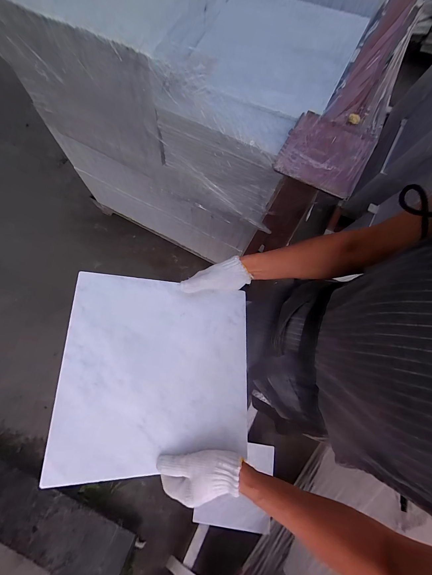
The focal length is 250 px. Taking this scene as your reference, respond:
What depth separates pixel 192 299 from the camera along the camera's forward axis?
0.47m

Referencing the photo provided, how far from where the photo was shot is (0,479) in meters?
1.19

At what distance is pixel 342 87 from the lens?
1.555 ft

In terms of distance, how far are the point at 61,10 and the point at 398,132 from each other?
121.6cm

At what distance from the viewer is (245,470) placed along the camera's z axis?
363 mm

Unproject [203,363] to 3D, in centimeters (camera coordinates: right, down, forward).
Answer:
(-2.2, 13.7, 44.6)

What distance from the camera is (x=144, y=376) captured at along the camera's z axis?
0.40 m

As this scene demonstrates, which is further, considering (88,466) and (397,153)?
(397,153)

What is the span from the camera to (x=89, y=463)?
35.0 cm

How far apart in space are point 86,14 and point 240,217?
509 mm

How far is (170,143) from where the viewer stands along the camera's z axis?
23.64 inches

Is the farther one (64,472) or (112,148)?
(112,148)

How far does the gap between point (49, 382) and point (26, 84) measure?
1357mm

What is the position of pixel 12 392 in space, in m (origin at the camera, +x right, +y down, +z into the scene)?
(-1.121, 0.576, 1.362)

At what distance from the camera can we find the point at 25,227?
1.49m

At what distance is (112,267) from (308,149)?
1346 millimetres

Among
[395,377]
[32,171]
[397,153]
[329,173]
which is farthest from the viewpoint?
[32,171]

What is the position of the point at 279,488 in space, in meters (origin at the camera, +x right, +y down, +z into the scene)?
(0.091, 0.287, 0.354)

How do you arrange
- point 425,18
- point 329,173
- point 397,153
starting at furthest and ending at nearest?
point 425,18 > point 397,153 > point 329,173

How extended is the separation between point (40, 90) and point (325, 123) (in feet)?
2.56

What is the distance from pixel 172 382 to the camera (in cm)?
41.8

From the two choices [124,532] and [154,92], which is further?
[124,532]

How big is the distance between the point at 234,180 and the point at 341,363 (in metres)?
0.47
